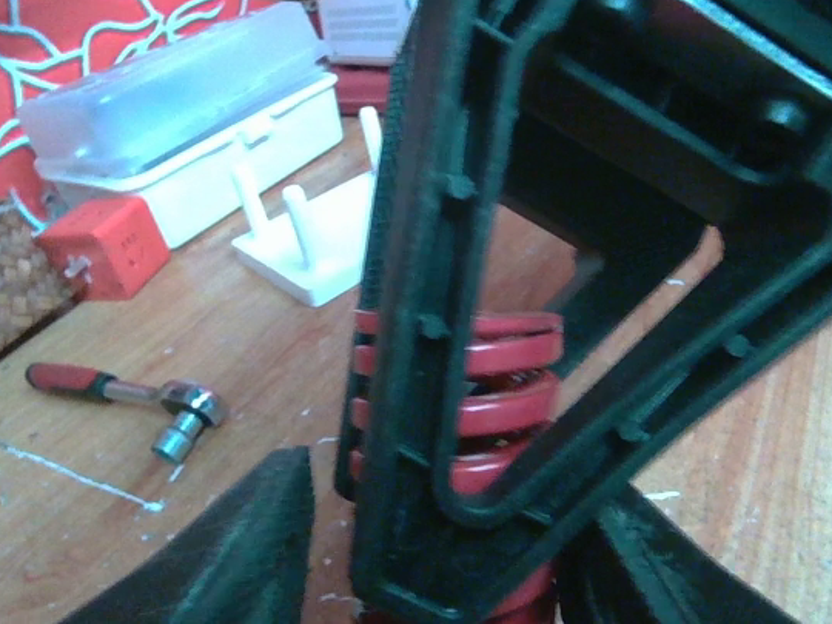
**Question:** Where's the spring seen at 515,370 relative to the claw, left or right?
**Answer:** right

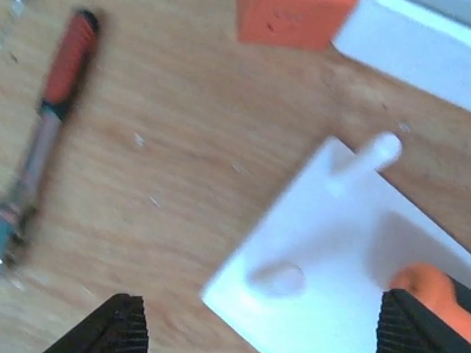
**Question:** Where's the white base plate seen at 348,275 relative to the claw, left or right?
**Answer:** right

